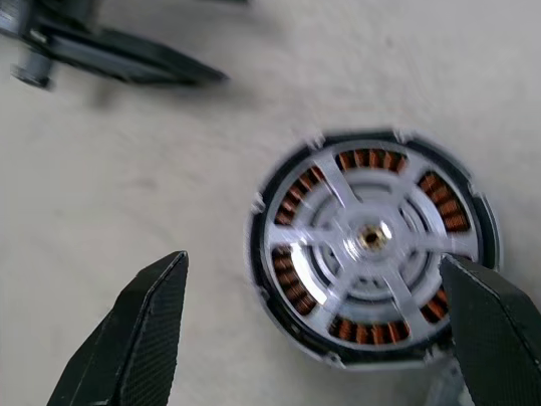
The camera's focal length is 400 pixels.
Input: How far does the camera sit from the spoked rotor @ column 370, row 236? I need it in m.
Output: 0.132 m
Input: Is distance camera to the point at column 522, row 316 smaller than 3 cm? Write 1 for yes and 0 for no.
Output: 0
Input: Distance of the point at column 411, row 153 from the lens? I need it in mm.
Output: 139 mm
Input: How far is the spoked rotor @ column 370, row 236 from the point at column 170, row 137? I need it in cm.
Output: 10.9 cm
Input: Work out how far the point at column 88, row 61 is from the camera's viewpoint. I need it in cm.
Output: 17.1 cm
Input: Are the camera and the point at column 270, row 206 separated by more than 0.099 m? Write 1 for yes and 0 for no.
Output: 1
